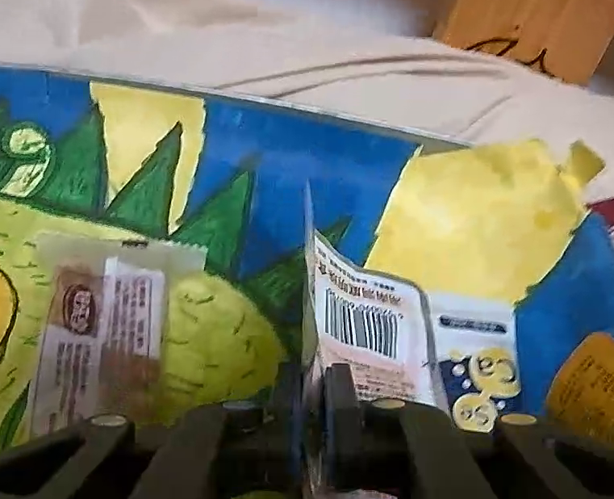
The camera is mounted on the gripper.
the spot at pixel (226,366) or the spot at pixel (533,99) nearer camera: the spot at pixel (226,366)
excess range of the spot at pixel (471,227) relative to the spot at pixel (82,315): 9.5 cm
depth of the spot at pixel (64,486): 7.2 cm
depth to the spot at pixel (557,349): 22.9 cm
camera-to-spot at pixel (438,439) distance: 9.0 cm
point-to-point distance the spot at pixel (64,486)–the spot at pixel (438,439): 5.7 cm
